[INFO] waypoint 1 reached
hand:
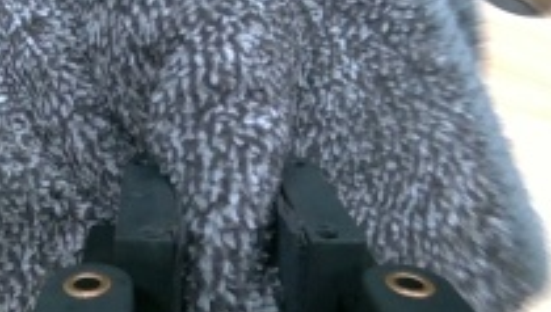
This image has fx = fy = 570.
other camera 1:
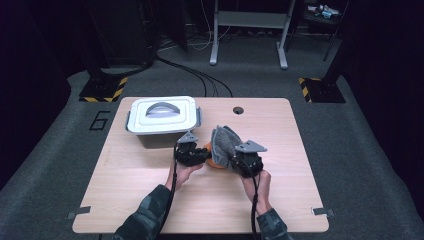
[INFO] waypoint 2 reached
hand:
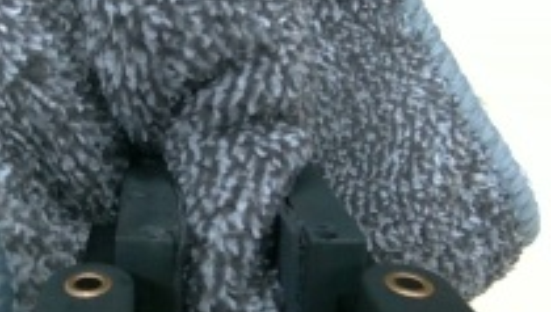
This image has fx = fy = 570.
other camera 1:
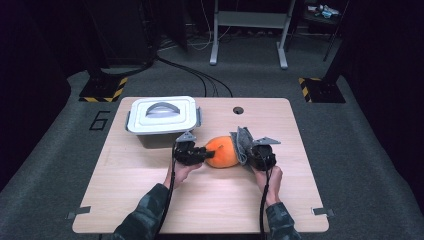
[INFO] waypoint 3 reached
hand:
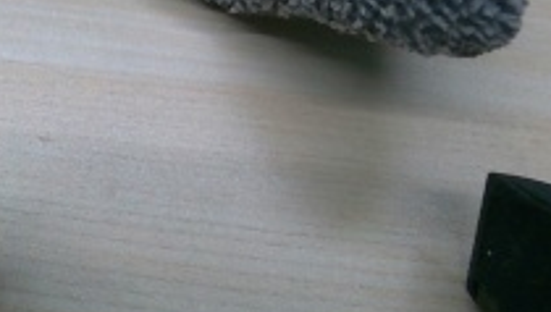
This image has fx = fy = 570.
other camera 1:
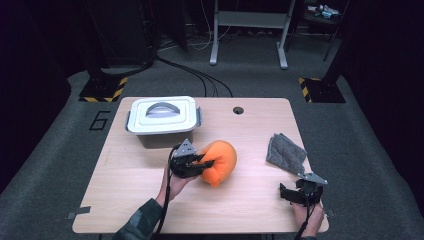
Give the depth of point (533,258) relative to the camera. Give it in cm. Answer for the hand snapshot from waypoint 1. 11.7
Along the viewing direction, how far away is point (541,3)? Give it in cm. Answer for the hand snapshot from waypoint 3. 14.9
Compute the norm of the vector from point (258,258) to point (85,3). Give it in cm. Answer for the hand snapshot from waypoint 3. 7.0
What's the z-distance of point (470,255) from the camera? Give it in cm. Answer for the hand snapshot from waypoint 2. 11.3
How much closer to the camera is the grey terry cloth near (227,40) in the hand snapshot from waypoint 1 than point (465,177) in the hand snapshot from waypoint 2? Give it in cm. 2.8
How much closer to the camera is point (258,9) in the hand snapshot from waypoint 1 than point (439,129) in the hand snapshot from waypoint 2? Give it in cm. 2.6
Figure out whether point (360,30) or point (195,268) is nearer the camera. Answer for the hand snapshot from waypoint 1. point (195,268)
